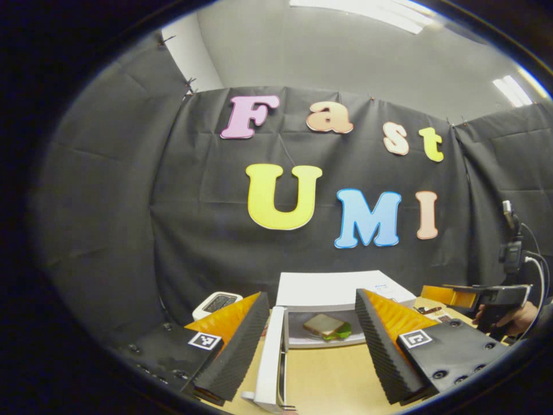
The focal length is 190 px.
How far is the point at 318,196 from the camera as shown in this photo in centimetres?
83.3

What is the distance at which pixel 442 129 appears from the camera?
822 millimetres

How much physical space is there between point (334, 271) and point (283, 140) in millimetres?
764

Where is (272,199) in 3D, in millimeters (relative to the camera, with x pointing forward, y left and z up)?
(818, 18, 39)

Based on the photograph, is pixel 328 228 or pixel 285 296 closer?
pixel 285 296

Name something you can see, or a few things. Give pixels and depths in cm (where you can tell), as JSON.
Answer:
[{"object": "small white appliance", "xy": [218, 302], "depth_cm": 55.6}, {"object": "wooden table", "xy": [329, 380]}, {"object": "white microwave", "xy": [334, 285], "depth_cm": 55.8}]

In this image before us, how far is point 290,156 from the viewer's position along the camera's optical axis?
85.0 centimetres

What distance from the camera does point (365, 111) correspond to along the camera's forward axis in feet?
2.822

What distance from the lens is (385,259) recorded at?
0.795m

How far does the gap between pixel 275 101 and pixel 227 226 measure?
805 millimetres

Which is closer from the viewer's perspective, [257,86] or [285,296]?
[285,296]

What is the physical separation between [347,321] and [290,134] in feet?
3.272

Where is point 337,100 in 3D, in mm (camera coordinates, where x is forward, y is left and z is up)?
(887, -330, 741)

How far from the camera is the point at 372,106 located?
33.64 inches

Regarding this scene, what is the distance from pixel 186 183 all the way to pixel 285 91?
0.786 m

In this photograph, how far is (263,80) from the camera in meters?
1.776

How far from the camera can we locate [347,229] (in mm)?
811
